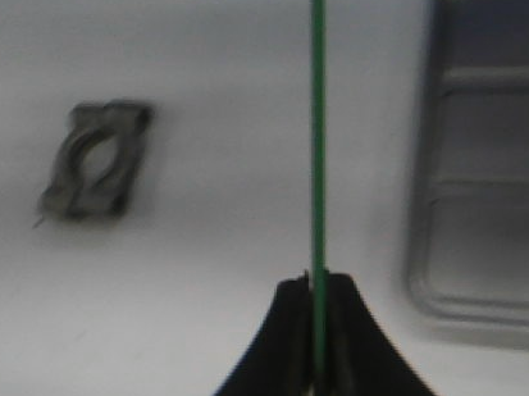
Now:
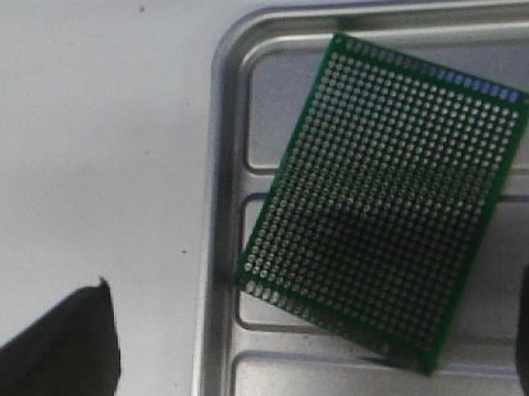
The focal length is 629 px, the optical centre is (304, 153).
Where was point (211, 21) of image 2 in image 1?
out of view
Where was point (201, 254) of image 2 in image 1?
[412, 128]
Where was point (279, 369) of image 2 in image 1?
[469, 205]
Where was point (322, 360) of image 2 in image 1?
[503, 199]
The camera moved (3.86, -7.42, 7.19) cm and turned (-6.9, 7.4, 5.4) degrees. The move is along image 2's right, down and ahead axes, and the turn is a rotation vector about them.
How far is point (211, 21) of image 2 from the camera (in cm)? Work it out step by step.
Match in image 1: out of view, so can't triangulate
Depth: about 20.4 cm
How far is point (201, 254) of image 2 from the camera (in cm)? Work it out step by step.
Match in image 1: (412, 128)
Lens distortion: small
With the camera's turn undone = (412, 128) rotated by (6.9, -7.4, -5.4) degrees = (324, 46)
Disparity in y = 46 - 254 = -208 px
Pixels from centre = 46 - 153 = -107 px
Depth = (focal length * move down - pixels from centre * move ahead) / disparity = (629 * (-7.42) - (-107) * 7.19) / (-208) = (-4667.18 - (-769.33)) / (-208) = -3897.85 / (-208) = 18.7 cm
